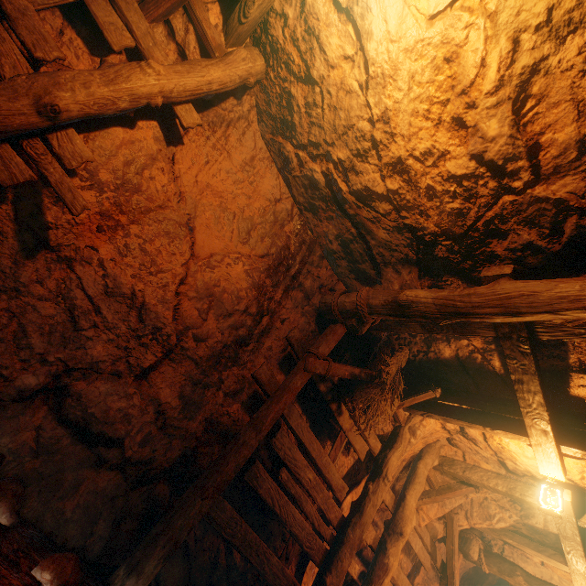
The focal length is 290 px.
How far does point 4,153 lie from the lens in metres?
2.31

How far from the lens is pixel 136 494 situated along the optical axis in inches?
119

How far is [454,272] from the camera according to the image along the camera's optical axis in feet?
12.2

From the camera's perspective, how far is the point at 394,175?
343cm

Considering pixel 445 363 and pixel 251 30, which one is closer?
pixel 251 30

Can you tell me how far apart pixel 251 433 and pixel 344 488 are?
7.37 ft

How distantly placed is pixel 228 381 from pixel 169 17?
435 cm

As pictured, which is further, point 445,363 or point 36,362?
point 445,363

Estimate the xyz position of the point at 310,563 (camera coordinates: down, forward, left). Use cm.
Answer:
(420, 455, -28)

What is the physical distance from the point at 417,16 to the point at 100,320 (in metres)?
4.22

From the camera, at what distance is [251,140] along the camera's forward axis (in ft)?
14.5

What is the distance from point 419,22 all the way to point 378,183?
147 centimetres

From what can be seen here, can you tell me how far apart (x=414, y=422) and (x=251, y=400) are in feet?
10.9

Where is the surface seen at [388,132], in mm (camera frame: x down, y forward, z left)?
(-1771, 3229, -1054)

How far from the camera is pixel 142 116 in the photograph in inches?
128

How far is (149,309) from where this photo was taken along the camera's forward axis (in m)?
3.25

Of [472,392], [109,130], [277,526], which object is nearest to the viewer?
[109,130]

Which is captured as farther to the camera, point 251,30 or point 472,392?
point 472,392

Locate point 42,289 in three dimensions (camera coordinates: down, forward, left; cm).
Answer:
(-3, 283, 242)

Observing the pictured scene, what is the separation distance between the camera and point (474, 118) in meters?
2.71

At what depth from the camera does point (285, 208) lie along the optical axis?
4.80m

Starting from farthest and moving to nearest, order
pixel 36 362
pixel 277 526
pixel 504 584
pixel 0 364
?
1. pixel 504 584
2. pixel 277 526
3. pixel 36 362
4. pixel 0 364

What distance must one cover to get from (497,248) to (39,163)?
443 centimetres
